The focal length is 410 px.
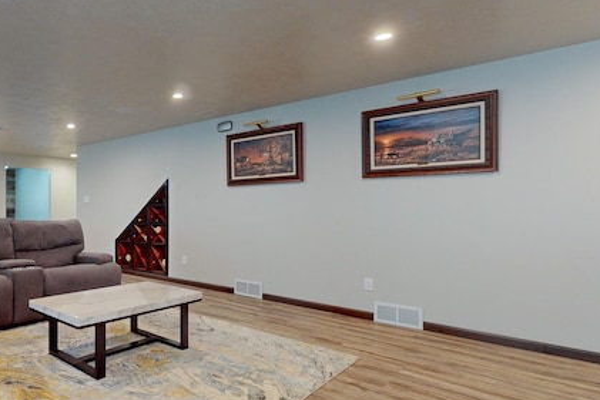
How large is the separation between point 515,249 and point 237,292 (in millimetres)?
3057

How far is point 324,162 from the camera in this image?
4.44 meters

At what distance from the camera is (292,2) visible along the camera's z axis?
8.08 feet

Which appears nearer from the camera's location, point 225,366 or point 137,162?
point 225,366

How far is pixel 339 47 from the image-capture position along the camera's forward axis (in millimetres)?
3148

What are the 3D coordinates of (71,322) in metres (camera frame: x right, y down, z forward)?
(-1.38, 0.74, 2.30)

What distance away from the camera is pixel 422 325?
3760mm

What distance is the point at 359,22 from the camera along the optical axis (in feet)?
9.02

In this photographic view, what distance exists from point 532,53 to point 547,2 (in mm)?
898

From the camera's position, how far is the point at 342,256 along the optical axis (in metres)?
4.26

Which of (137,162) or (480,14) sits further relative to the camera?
(137,162)

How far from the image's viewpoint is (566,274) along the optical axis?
3.22 m

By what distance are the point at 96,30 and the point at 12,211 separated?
8218 mm

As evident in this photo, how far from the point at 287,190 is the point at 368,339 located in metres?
1.95

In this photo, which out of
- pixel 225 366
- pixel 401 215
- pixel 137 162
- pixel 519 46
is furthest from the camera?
pixel 137 162

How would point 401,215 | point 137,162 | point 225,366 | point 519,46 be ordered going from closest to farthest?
point 225,366 < point 519,46 < point 401,215 < point 137,162

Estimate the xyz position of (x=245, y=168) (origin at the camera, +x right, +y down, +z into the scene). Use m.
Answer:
(-0.69, -0.37, 5.03)

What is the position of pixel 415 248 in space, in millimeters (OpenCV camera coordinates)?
(1051, 463, 3858)

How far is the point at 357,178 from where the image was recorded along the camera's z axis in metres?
4.22

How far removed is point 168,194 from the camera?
586 cm

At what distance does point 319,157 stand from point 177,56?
185cm

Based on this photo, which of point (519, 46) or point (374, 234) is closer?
point (519, 46)

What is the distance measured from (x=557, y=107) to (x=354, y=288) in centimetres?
227
